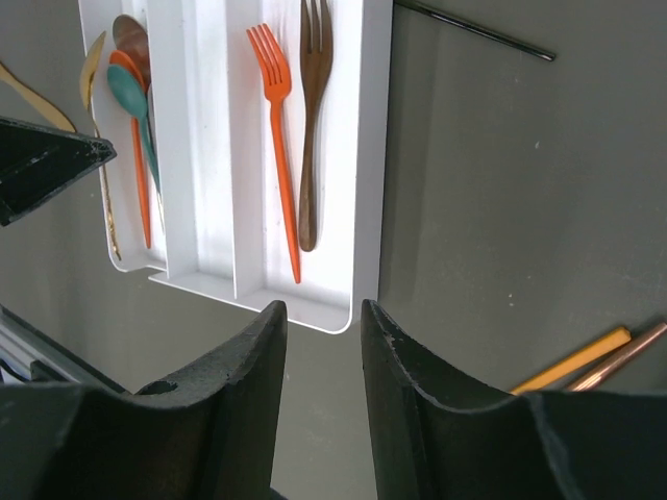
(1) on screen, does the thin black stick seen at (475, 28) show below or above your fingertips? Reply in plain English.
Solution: In the picture, the thin black stick seen at (475, 28) is above the fingertips.
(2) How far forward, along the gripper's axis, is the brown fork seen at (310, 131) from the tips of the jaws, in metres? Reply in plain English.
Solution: Depth-wise, along the approach, the brown fork seen at (310, 131) lies in front of the fingers by 0.159 m.
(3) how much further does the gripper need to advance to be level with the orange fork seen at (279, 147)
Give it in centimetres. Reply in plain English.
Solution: Along the gripper's pointing direction, the orange fork seen at (279, 147) lies ahead of the fingertips by 16.1 cm.
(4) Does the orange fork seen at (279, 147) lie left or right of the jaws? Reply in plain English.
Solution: With respect to the fingers, the orange fork seen at (279, 147) is located on the left.
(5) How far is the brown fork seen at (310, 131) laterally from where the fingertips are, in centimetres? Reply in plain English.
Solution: The arm's lateral step to align the jaws with the brown fork seen at (310, 131) is 1.1 cm to the left.
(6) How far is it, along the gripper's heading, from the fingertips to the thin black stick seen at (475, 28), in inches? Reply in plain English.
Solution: Moving straight along its axis, the tool tip reaches the level of the thin black stick seen at (475, 28) after 6.0 in.
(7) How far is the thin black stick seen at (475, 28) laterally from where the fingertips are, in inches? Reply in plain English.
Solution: Taken left-right from the claw, the thin black stick seen at (475, 28) is located 3.2 in to the right.
